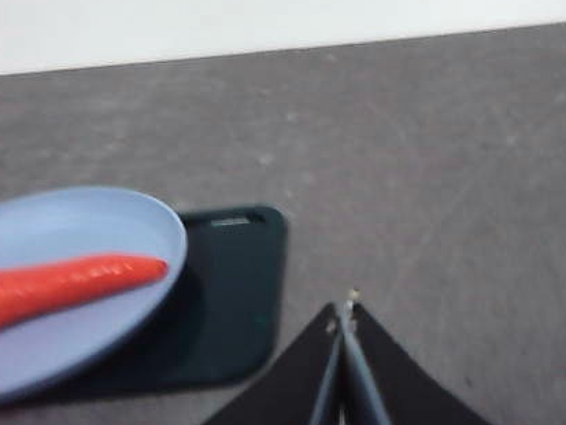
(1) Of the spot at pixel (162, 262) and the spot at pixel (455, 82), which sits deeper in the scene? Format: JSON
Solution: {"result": "spot at pixel (455, 82)"}
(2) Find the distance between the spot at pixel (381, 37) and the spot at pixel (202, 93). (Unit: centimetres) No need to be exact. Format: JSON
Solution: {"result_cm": 24}
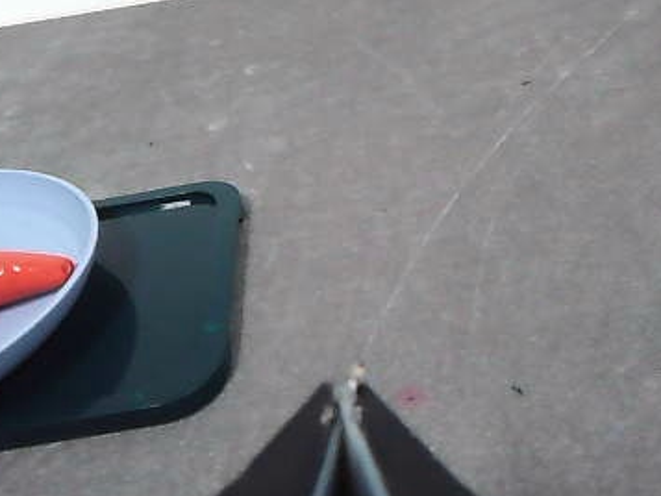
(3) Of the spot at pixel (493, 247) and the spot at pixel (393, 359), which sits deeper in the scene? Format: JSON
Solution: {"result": "spot at pixel (493, 247)"}
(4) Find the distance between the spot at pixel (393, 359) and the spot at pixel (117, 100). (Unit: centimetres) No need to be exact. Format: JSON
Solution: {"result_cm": 34}
